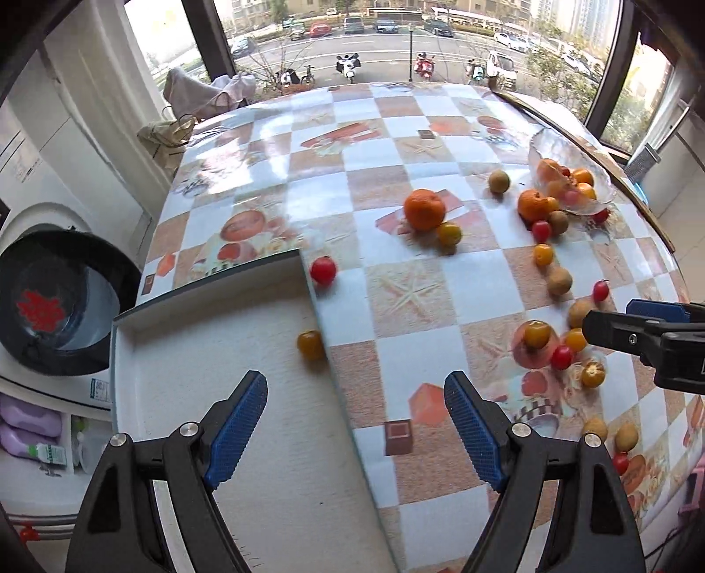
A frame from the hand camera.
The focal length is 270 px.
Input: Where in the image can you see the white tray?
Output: x=185, y=366
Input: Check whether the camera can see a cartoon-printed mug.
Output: No.
